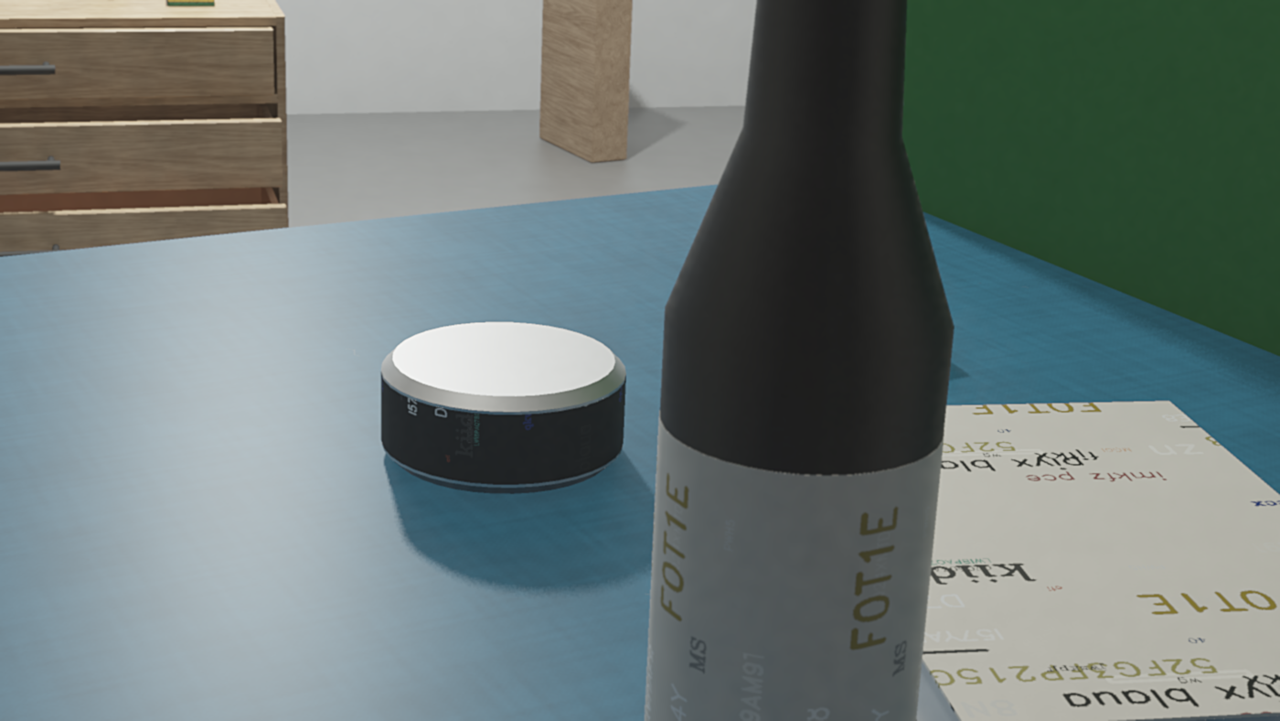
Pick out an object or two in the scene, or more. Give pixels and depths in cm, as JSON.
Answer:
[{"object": "can", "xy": [503, 407], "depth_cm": 65.4}]

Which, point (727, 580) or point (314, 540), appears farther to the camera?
point (314, 540)

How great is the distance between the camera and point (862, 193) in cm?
38.6

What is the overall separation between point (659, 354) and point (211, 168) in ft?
5.338

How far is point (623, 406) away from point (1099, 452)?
0.531 feet

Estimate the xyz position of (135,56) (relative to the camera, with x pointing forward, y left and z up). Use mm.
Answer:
(2347, 594, 358)

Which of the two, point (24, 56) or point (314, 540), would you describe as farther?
point (24, 56)

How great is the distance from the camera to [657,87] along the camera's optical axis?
4263 millimetres

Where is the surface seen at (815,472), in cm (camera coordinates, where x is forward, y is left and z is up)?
(39.2, -3.4, -2.2)

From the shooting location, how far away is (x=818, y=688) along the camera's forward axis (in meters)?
0.408

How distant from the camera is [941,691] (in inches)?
19.97

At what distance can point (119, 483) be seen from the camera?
2.174 ft

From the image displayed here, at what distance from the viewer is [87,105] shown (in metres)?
2.362

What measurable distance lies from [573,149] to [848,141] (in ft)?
11.360

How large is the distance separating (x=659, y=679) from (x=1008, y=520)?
0.214 metres

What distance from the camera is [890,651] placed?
41.3 cm

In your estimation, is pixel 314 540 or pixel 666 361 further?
pixel 314 540

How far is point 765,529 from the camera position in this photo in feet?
1.303
